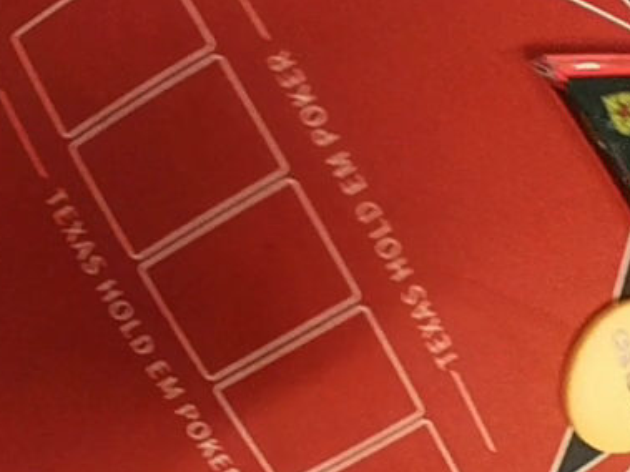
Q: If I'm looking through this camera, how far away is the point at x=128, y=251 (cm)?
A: 13.9 centimeters
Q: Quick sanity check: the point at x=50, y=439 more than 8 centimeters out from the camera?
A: yes
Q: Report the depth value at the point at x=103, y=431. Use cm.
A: 14.2 centimeters
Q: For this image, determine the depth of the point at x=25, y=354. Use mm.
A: 139 millimeters
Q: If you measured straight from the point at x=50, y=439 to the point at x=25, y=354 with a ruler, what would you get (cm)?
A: 2.6 centimeters
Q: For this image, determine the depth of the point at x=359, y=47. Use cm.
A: 13.9 centimeters
